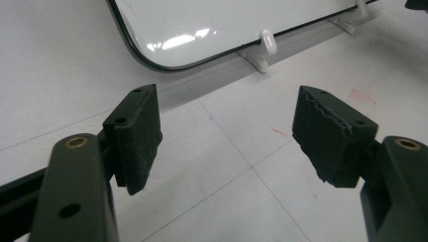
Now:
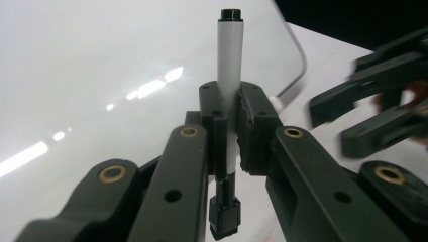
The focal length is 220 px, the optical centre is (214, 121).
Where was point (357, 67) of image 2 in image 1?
moved
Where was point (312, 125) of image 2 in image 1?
moved
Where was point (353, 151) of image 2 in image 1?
moved
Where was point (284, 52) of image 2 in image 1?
out of view
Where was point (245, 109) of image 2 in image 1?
on the gripper
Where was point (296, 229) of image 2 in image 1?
on the gripper
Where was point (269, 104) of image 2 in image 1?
on the gripper
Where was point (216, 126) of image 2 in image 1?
on the gripper
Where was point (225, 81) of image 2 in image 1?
moved
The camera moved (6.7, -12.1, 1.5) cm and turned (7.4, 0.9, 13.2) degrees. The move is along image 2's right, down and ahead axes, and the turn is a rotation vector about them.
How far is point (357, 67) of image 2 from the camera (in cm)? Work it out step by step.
Same point in image 1: it moved, so can't triangulate
Depth ≈ 18.4 cm
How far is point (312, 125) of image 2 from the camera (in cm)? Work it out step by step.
Same point in image 1: it moved, so can't triangulate
Depth ≈ 17.3 cm
